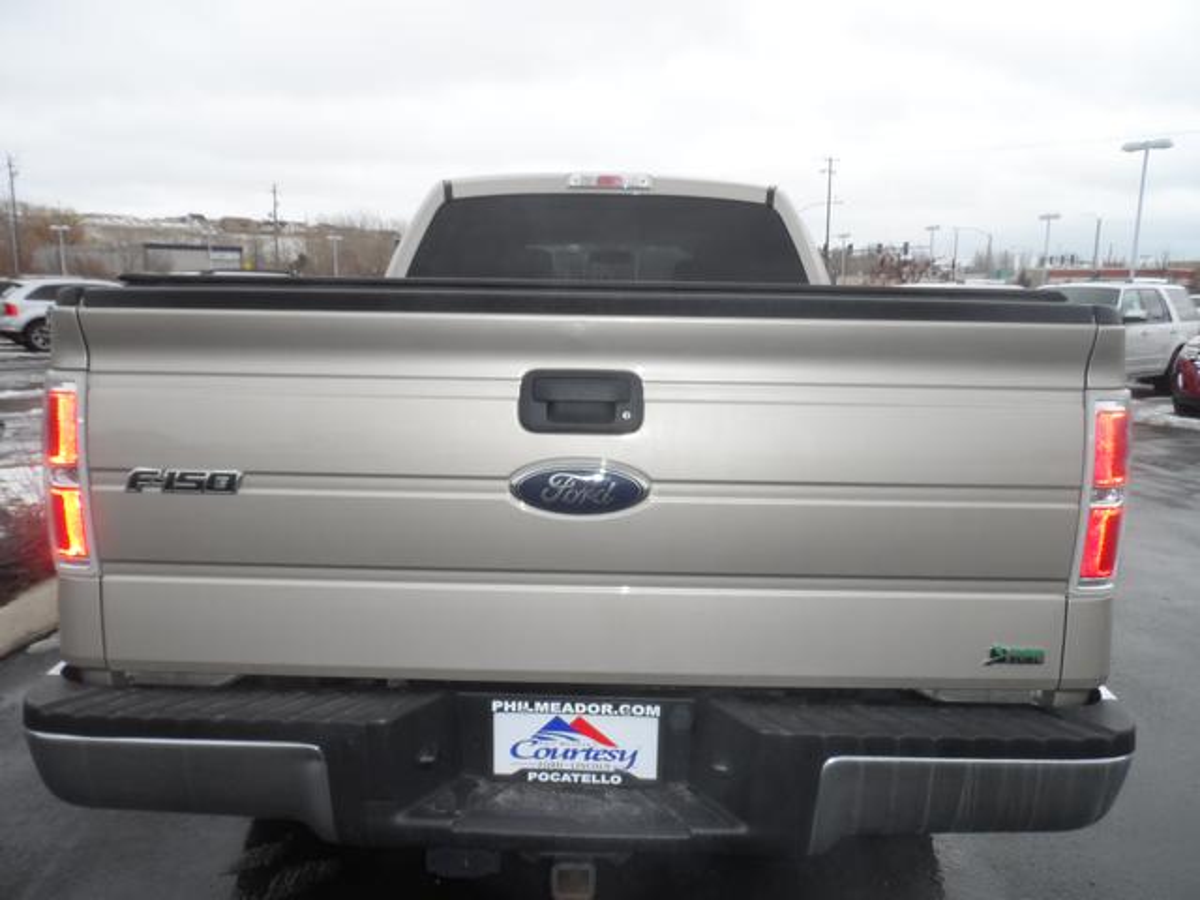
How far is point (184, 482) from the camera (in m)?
1.479
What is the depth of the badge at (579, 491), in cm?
147.5
